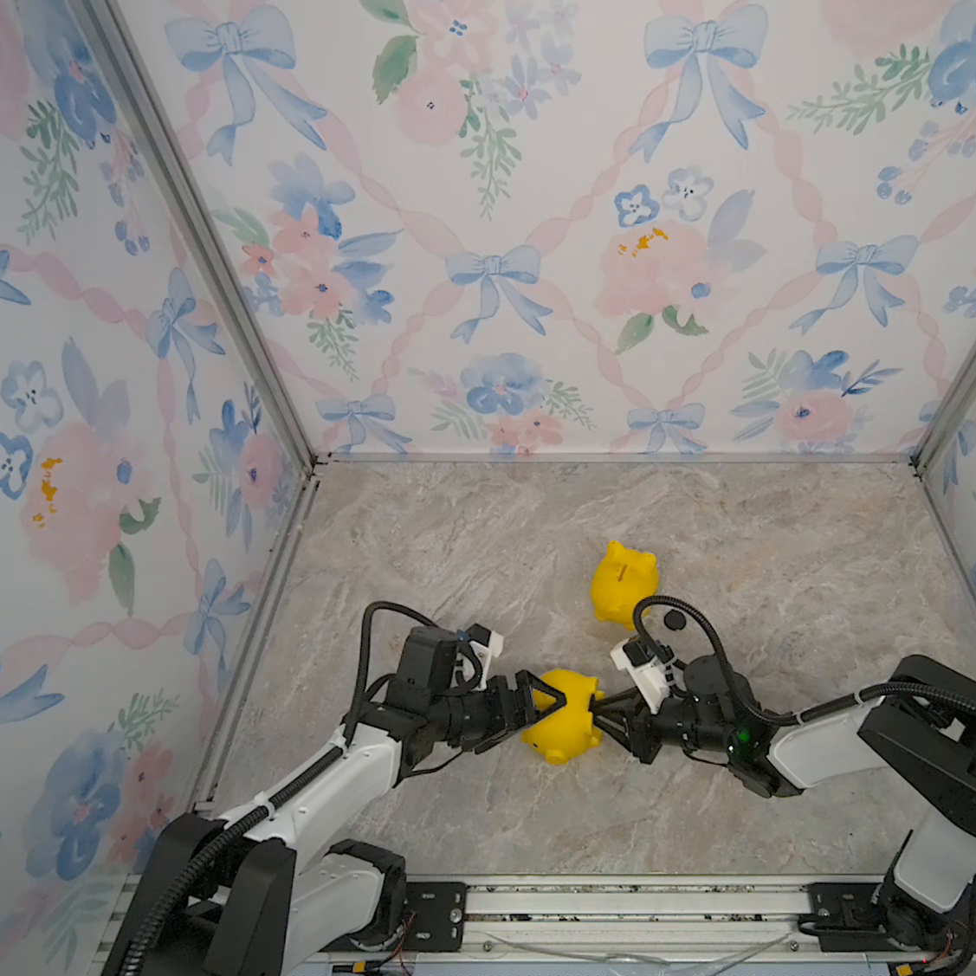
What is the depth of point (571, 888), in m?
0.792
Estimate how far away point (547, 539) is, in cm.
111.6
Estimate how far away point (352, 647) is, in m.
0.984
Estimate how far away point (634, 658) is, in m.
0.795
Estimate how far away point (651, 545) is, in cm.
111.2
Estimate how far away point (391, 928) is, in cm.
67.7
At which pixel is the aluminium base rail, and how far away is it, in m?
(593, 931), 0.752 m
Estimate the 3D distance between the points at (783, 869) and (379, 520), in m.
0.819
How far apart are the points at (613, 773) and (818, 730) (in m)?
0.336
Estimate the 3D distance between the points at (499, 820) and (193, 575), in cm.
55.0
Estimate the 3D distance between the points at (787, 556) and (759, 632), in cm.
16.4
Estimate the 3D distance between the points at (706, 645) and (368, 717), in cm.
53.1
